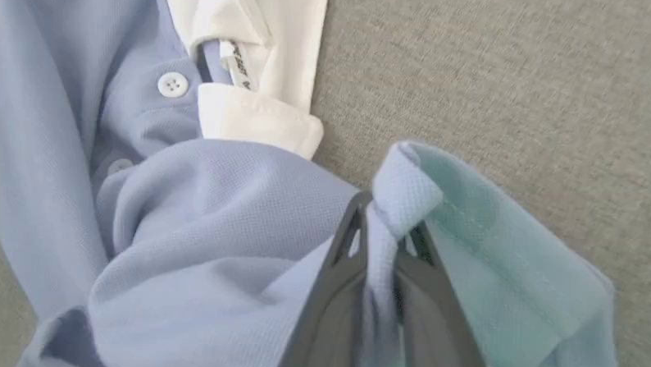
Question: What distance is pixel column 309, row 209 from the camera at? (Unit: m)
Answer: roughly 0.134 m

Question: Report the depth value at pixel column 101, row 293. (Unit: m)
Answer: roughly 0.133 m

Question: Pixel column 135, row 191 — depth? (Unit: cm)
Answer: roughly 15.8 cm

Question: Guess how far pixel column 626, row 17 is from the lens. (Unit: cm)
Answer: roughly 14.8 cm

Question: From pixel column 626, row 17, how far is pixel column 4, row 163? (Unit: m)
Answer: roughly 0.275 m

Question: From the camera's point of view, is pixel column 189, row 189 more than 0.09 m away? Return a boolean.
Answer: true

